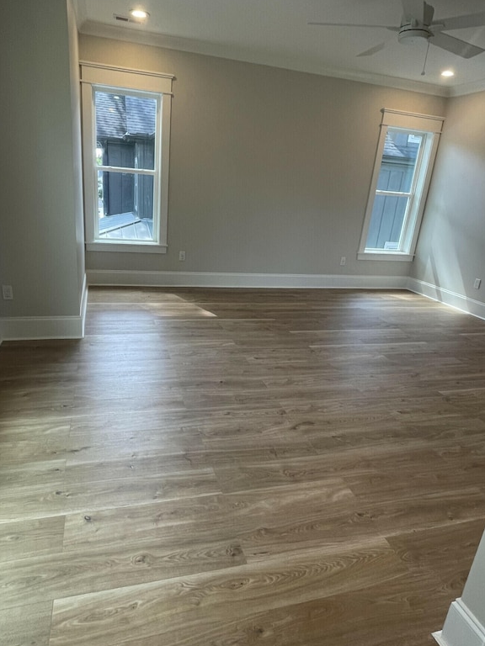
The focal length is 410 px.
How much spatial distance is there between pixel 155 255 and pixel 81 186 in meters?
1.16

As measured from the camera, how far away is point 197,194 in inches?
195

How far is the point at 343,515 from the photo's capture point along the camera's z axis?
1.80m

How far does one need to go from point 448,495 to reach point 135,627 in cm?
152

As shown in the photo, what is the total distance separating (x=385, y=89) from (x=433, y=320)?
9.71ft

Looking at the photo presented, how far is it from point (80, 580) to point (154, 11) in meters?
4.27

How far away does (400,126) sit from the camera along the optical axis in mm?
5460

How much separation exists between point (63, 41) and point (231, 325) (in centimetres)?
252

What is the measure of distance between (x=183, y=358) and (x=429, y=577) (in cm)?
213

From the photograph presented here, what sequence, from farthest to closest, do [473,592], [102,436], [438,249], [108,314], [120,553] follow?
[438,249] → [108,314] → [102,436] → [120,553] → [473,592]

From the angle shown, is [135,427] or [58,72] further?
[58,72]

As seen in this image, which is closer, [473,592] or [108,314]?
[473,592]

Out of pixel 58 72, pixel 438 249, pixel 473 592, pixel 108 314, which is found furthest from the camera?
pixel 438 249

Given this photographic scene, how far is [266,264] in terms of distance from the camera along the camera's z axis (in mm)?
5492

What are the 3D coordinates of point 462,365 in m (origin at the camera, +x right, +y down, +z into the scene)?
(1.89, 0.37, 3.57)

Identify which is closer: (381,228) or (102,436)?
(102,436)

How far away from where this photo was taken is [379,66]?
15.6 feet

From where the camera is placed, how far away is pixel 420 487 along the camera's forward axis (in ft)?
6.66

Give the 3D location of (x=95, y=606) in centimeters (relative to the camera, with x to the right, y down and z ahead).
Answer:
(-47, 91, 131)

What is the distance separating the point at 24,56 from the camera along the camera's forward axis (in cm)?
272

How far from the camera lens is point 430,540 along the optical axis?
5.63 feet

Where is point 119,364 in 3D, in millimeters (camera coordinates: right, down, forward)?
(-893, 304, 3010)

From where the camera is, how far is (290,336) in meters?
3.89
